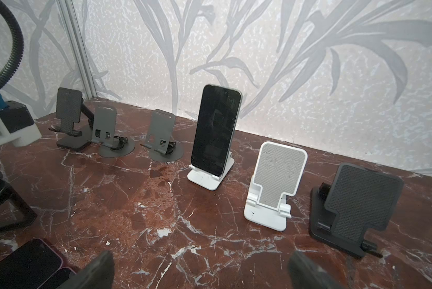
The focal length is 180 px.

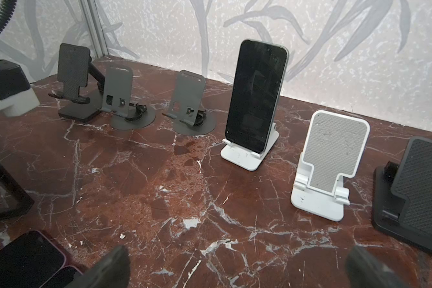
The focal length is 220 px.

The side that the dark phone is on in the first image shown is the left.
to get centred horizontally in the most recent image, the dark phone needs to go right.
